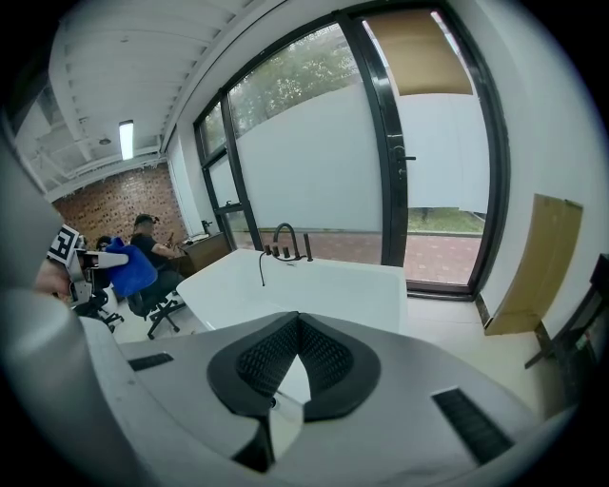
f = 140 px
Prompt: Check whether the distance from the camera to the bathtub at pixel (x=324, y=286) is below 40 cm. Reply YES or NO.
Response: NO

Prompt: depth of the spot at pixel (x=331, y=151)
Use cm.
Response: The spot at pixel (x=331, y=151) sits about 101 cm away.

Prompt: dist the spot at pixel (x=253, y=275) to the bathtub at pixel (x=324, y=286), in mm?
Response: Around 675 mm.

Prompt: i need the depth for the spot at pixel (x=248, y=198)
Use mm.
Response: Roughly 1716 mm.

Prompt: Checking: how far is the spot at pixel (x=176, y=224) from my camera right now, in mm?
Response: Its depth is about 2548 mm.

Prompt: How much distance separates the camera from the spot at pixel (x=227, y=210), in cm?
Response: 199 cm or so.

